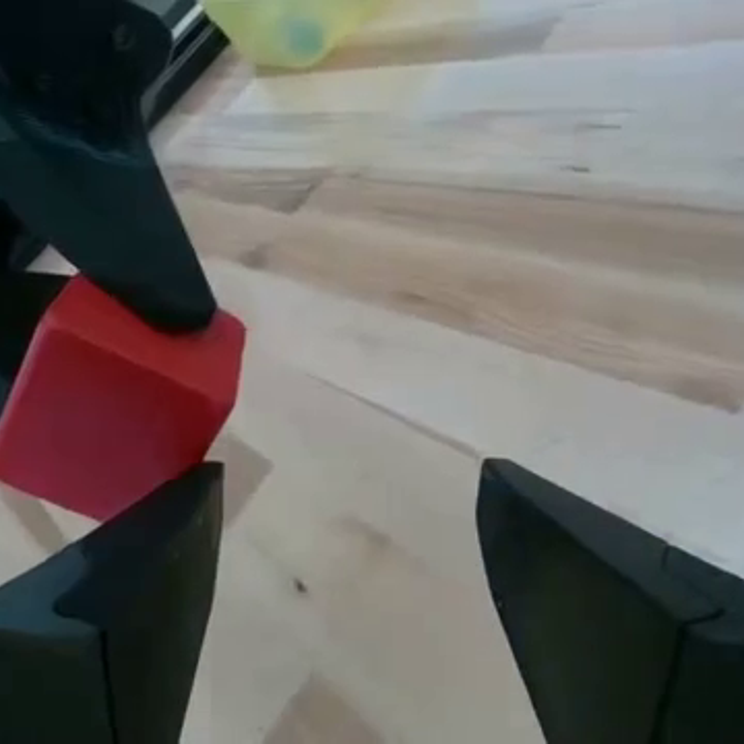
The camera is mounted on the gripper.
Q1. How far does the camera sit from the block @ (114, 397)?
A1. 9.9 centimeters

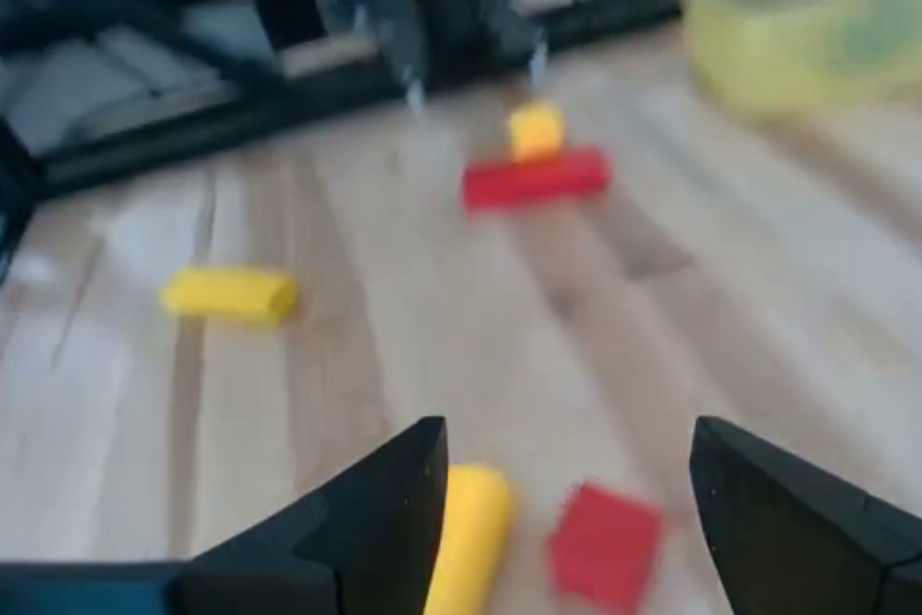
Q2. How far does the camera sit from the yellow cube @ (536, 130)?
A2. 38.2 centimeters

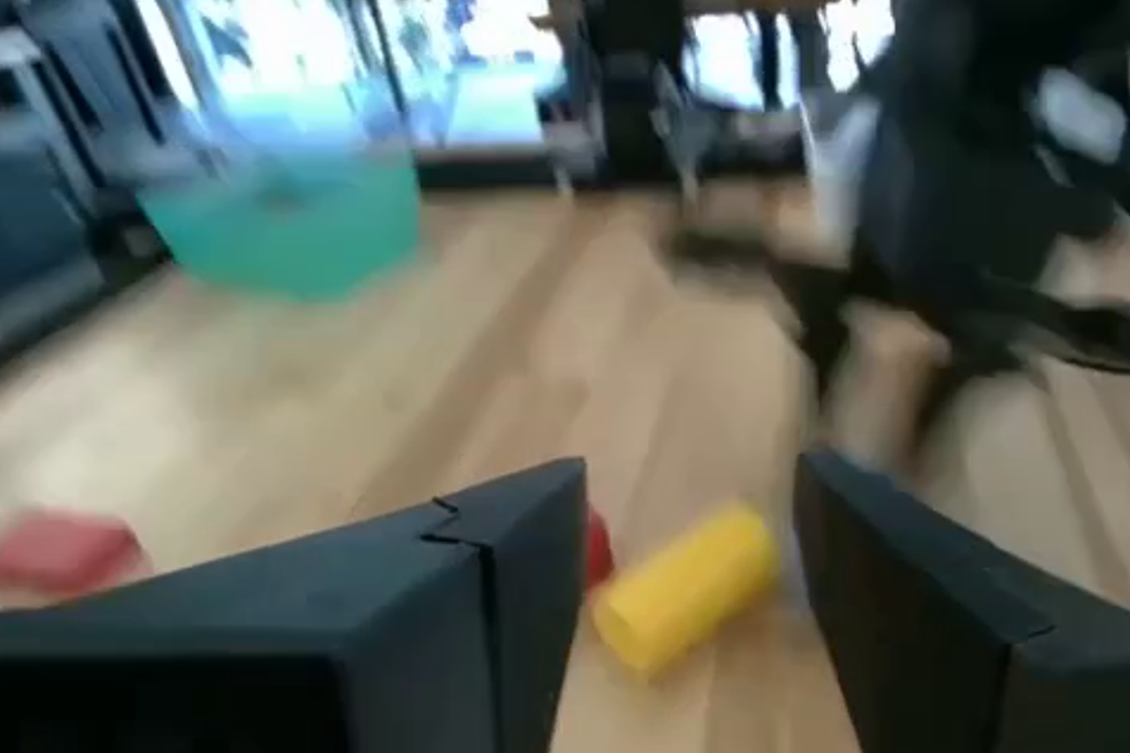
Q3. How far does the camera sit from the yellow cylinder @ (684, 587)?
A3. 25.0 centimeters

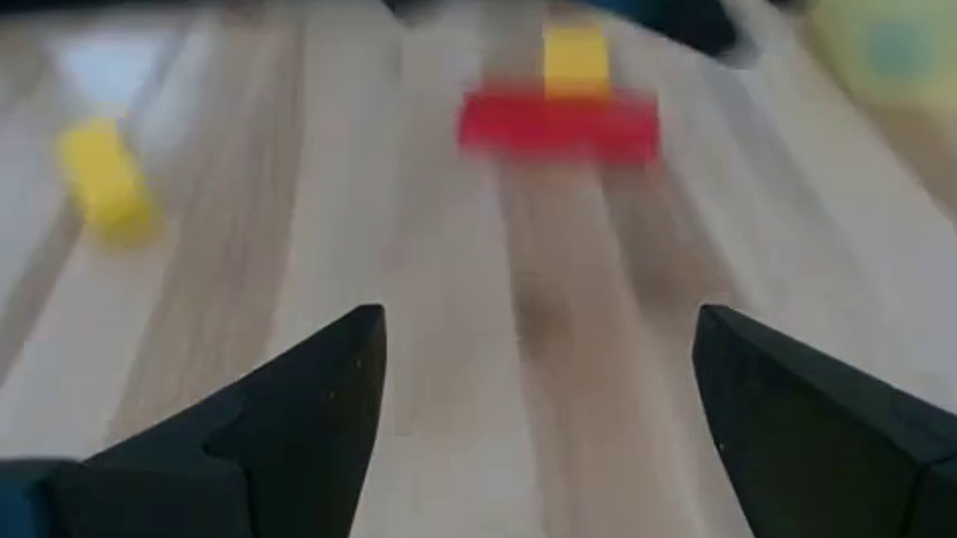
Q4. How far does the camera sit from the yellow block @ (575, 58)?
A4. 30.7 centimeters

